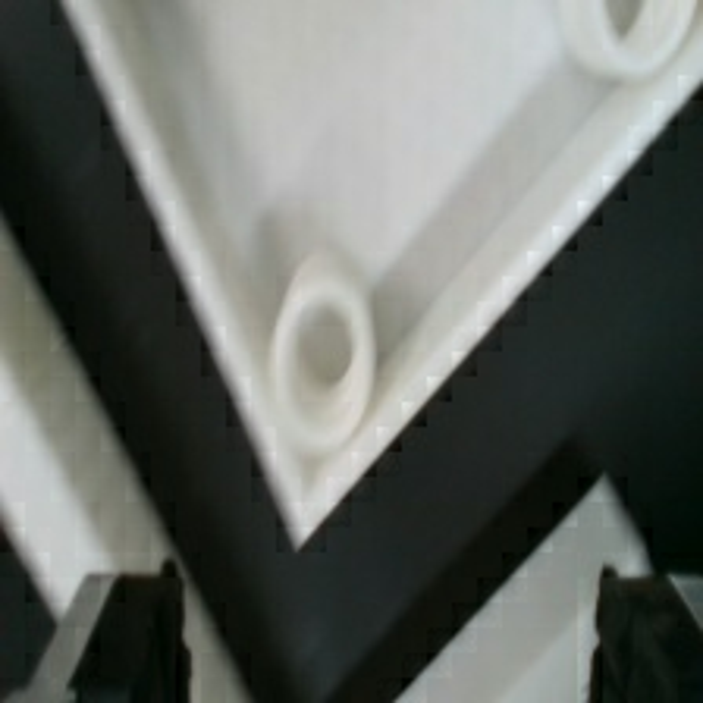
Query: From where this photo was taken, how far away is pixel (274, 61) in cm? Digits only.
Result: 16.6
Query: Less than 9.9cm from the camera: is that where pixel (89, 76) is?
Result: nope
Query: Can you tell how far pixel (469, 635) is from the camera in cm? Digits only.
Result: 20.5
Query: What's the distance to pixel (331, 670) from the camera position in cm? Digits only.
Result: 21.2
Query: How far does pixel (32, 280) lie from the point of view of this shot in cm? Digits only.
Result: 17.9
Query: Is pixel (155, 305) more than 10cm from where the picture was taken?
Result: yep
Query: Determine the distance from pixel (274, 61) to pixel (149, 397). (in cm) Digits only.
Result: 8.5
